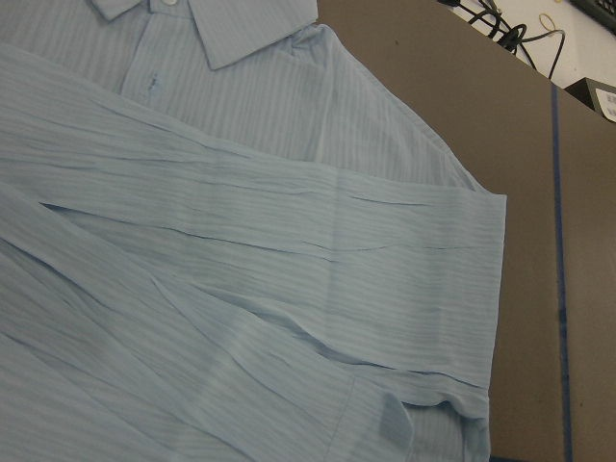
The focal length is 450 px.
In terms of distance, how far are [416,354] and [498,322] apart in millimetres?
96

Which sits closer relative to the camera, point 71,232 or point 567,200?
point 71,232

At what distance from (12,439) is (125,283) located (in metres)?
0.082

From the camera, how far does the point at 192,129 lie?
273 millimetres

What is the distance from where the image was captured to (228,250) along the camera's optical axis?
0.863 feet

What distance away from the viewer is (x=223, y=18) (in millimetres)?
303

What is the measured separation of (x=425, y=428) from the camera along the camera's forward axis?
0.970 feet

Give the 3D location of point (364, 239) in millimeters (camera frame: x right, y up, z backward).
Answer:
(39, -4, -314)

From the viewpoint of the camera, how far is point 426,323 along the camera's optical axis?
1.044 ft

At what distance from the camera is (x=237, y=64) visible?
30.2 centimetres

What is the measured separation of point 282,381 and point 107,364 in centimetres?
9.4

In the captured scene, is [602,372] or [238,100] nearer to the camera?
[238,100]

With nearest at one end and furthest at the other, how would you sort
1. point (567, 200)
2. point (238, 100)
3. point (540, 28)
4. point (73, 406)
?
point (73, 406) → point (238, 100) → point (567, 200) → point (540, 28)

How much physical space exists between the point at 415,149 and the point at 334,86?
8.4 cm

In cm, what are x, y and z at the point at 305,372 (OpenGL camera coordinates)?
(-0.2, -8.2, -26.5)

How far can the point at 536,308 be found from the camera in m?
0.388

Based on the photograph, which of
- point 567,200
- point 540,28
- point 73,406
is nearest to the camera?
point 73,406

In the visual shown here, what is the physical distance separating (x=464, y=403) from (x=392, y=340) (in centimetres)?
6.7

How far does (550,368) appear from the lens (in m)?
0.376

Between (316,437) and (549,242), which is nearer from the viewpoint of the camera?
(316,437)

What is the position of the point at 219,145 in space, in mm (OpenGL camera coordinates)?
(-55, 55, -279)

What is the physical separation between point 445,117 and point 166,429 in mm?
328

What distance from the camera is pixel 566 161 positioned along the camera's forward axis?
47.7 cm
